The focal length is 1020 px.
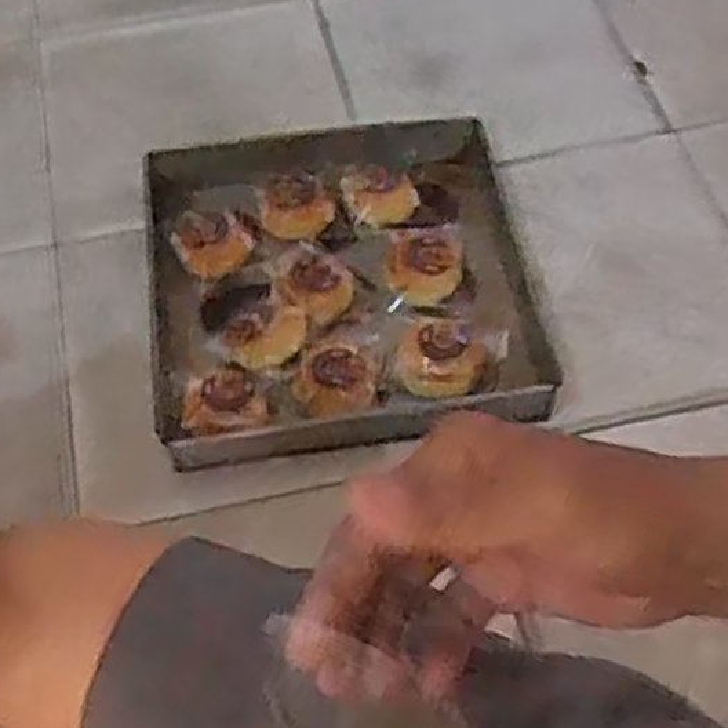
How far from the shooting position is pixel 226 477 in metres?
1.008

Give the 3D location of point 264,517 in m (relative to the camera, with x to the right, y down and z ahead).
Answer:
(-0.101, 0.154, 1.015)

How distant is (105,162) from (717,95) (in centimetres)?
81.1

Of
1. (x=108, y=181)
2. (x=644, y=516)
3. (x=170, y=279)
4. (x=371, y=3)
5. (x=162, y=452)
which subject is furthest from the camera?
(x=371, y=3)

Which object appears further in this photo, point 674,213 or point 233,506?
point 674,213

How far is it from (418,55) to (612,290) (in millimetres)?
612

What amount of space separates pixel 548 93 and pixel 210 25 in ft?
1.815

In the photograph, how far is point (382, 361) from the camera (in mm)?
1071

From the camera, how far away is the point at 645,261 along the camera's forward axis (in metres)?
1.172

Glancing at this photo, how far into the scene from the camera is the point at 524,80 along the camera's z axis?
158.5 centimetres

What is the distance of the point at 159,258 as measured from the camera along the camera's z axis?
115.2cm

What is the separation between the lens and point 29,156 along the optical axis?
1274mm

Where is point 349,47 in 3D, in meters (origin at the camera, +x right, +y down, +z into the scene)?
(-0.023, -0.493, 1.598)

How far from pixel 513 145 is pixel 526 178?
0.492 metres

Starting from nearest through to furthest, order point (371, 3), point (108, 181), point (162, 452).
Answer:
1. point (162, 452)
2. point (108, 181)
3. point (371, 3)

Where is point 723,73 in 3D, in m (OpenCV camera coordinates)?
(0.474, -0.383, 1.369)

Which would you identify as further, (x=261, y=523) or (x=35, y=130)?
(x=35, y=130)

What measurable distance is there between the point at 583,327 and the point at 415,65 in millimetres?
653

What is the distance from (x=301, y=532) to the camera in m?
1.018

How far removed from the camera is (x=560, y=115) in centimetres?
162.1

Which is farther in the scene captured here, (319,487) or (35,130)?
(35,130)

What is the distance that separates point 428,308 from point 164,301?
11.60 inches

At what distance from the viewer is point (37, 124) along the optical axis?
129.4 cm
